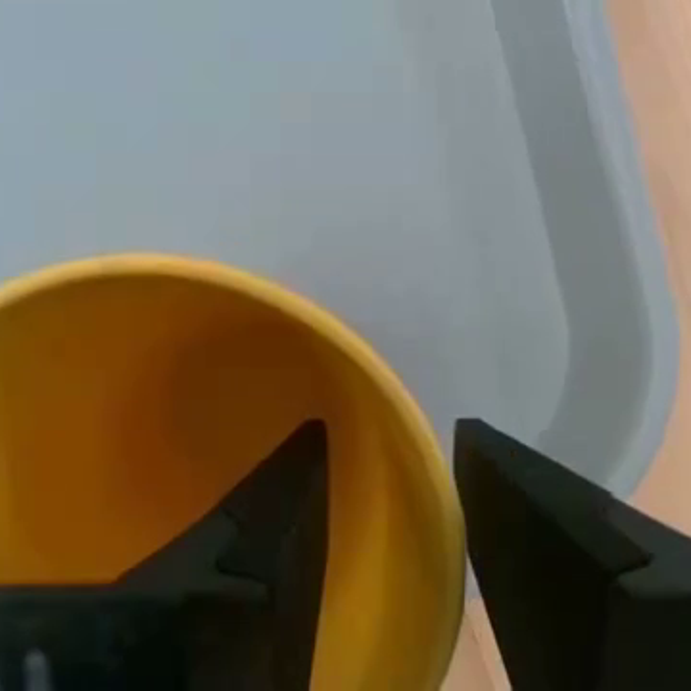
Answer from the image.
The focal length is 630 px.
From the end effector fingertips to the orange-yellow cup @ x=23, y=501 it is 2.8 in.
